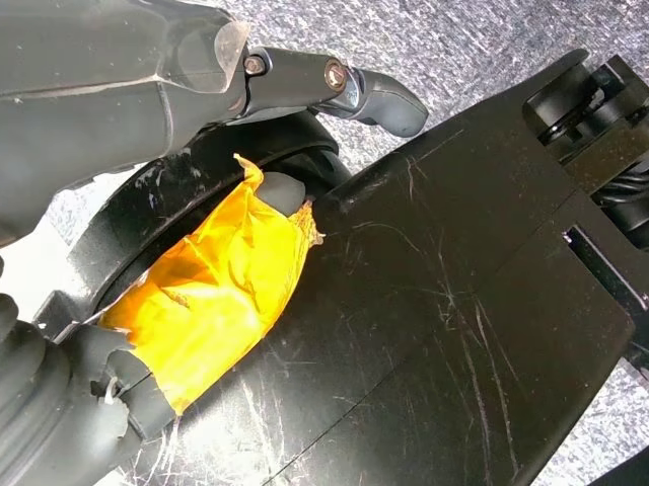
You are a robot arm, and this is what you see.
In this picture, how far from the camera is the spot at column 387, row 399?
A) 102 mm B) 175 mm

A

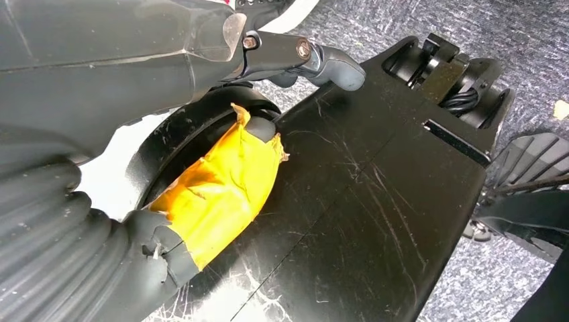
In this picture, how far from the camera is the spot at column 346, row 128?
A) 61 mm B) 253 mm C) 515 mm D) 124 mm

D

